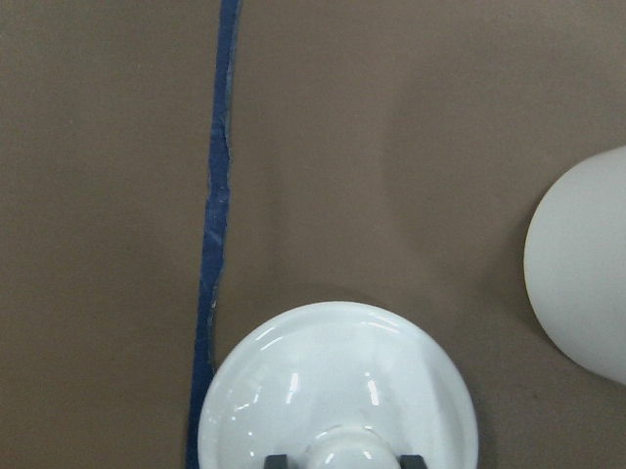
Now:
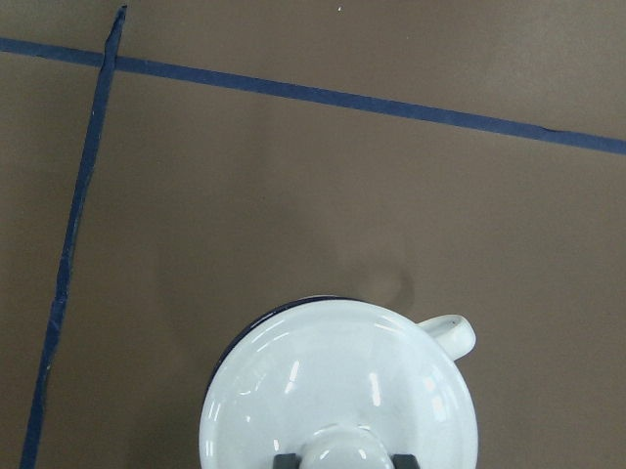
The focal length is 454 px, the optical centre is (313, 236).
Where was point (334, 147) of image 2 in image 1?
out of view
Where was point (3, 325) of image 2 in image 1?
[129, 248]
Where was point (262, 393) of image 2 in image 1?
moved
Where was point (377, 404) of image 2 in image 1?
moved
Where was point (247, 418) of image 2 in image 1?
moved
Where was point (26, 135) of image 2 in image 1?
out of view
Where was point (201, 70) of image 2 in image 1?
out of view
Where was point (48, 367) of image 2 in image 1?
[212, 306]
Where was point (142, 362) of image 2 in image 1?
[359, 281]
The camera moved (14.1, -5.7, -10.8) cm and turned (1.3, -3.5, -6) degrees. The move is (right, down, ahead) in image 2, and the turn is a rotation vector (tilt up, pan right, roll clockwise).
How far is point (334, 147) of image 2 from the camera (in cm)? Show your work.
Same point in image 1: out of view, so can't triangulate
Estimated depth ≈ 30.2 cm
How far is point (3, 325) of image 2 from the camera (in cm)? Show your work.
Same point in image 1: (129, 248)
Lens distortion: small
With the camera's turn undone = (129, 248) rotated by (-1.3, 3.5, 6) degrees = (160, 240)
Shift in x = 160 − 3 = 157 px
Pixels from centre = 160 − 313 = -153 px
Depth = (focal length × move right − pixels from centre × move ahead) / shift = (454 × 14.1 − (-153) × (-10.8)) / 157 = (6401.4 − 1652.4) / 157 = 4749 / 157 = 30.2 cm
